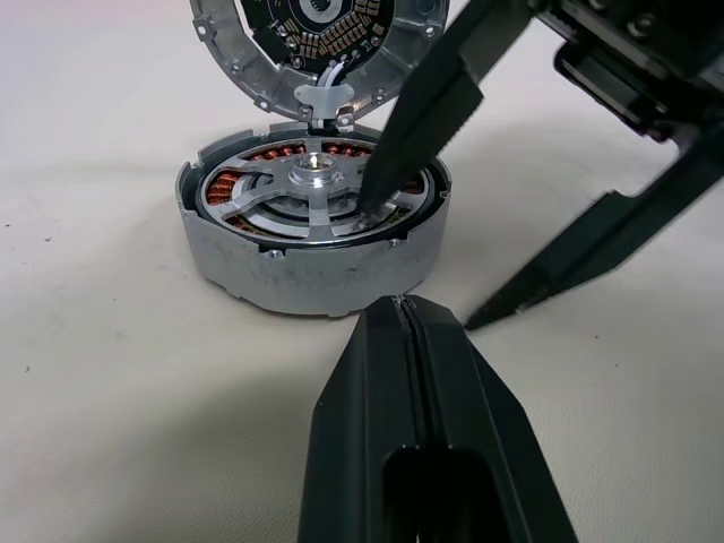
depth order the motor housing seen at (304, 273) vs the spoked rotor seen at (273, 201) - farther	spoked rotor
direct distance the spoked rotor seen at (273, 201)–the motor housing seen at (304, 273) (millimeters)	36
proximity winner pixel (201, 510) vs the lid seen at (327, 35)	pixel (201, 510)
